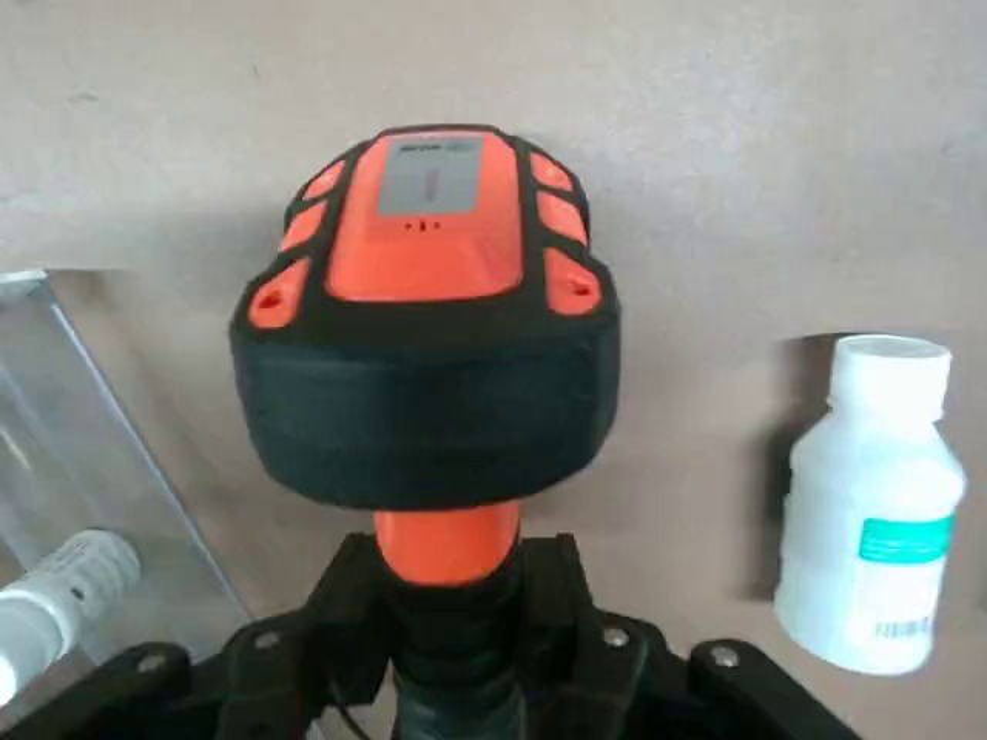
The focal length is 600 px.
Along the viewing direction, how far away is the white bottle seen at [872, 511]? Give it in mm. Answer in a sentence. Relative to the camera, the white bottle seen at [872, 511] sits at a depth of 169 millimetres.
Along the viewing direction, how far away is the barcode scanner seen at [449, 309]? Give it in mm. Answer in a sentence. Relative to the camera, the barcode scanner seen at [449, 309] sits at a depth of 80 millimetres.
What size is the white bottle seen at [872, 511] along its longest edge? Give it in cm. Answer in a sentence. The real-world length of the white bottle seen at [872, 511] comes to approximately 10.4 centimetres.
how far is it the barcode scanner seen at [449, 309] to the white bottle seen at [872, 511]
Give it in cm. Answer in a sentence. The vector from the barcode scanner seen at [449, 309] to the white bottle seen at [872, 511] has a length of 15.2 centimetres.
